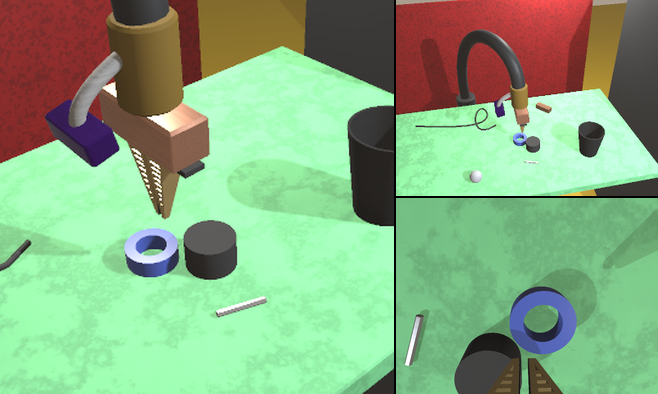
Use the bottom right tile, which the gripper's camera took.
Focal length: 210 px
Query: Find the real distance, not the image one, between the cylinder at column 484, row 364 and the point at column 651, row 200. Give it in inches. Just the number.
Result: 7.2
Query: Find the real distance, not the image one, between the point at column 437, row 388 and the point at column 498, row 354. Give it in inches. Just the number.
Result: 3.5
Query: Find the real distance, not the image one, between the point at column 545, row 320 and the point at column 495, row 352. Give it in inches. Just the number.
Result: 2.2
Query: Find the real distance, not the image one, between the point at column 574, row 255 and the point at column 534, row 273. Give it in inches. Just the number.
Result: 1.4
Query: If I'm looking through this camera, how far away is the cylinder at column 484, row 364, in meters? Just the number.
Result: 0.157
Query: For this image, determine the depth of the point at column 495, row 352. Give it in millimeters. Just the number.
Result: 155
